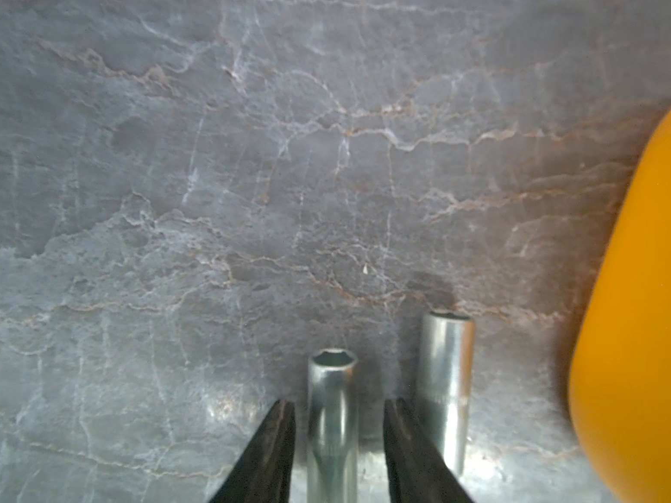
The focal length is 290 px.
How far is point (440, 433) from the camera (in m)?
0.09
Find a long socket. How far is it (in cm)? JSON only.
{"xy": [333, 392], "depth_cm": 8.9}
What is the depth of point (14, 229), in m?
0.10
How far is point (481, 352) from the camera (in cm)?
10.5
